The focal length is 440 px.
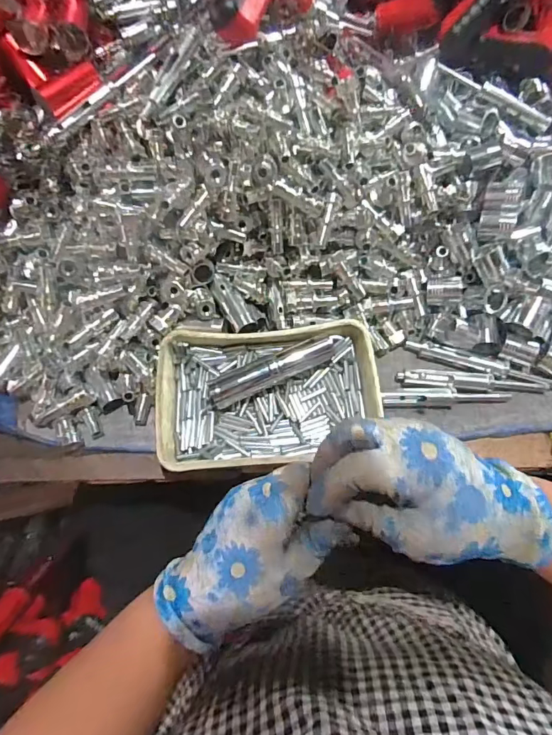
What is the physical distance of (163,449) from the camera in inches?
15.32

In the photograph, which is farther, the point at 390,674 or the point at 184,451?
the point at 184,451

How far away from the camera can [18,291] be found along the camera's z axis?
1.489 feet

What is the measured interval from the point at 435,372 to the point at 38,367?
1.296ft

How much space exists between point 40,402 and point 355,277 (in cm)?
33.0

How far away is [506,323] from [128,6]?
52.8cm

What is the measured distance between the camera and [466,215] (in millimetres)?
474

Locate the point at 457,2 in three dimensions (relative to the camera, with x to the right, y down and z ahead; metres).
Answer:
(0.207, -0.419, 0.505)

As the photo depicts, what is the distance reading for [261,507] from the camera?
0.282 m

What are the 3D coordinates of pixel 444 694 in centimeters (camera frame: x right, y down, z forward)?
(10.0, 19.4, 26.1)

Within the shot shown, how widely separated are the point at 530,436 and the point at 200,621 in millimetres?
353

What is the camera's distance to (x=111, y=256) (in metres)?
0.414

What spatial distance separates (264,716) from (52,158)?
0.514 meters

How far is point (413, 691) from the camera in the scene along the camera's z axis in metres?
0.267

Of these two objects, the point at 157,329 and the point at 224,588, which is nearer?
the point at 224,588

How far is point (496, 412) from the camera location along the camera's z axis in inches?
17.38

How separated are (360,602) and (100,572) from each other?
355mm

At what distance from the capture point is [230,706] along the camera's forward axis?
27.6 cm

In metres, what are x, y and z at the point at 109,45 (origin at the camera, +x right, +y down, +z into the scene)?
(-0.179, -0.345, 0.472)

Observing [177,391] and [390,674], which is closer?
[390,674]

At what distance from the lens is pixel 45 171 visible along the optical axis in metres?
0.462
